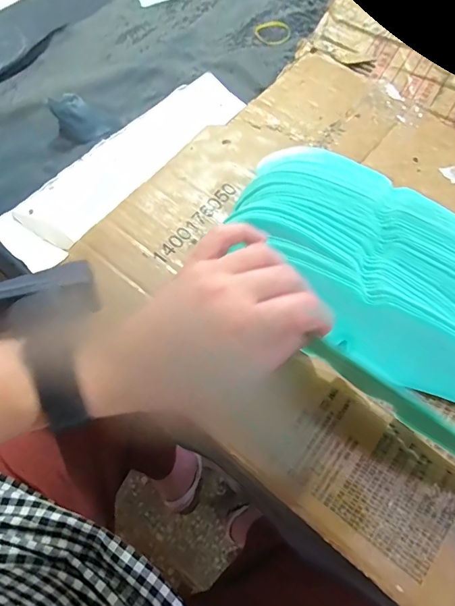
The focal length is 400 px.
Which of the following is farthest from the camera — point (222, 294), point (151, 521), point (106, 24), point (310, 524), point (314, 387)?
point (151, 521)

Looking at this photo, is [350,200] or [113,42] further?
[113,42]

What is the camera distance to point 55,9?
0.492 metres

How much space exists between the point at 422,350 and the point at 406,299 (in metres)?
0.040

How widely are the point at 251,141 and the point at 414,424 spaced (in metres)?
0.305

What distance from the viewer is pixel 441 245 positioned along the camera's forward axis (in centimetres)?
32.4

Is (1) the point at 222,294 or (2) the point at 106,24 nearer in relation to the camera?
(1) the point at 222,294

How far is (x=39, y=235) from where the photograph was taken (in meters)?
0.374

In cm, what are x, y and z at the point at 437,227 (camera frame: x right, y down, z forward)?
(17.5, -6.3, 33.1)

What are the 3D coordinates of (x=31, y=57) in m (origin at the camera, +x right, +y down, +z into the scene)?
(-0.226, -0.283, 0.457)

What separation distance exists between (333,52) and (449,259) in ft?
1.053

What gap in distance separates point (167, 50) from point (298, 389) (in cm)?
43.2

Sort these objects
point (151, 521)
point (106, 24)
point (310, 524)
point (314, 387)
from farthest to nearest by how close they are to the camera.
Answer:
point (151, 521), point (106, 24), point (314, 387), point (310, 524)

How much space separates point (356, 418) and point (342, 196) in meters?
0.187

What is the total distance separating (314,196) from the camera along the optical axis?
0.346m

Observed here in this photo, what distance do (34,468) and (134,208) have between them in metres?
0.300

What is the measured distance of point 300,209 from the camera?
0.339m

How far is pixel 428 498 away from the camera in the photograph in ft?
0.943

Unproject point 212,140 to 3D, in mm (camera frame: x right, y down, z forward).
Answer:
(-16, -167, 406)

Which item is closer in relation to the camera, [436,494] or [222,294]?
[222,294]

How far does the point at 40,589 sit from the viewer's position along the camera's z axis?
333mm

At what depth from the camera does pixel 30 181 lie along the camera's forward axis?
398 mm

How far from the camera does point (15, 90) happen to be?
17.09 inches
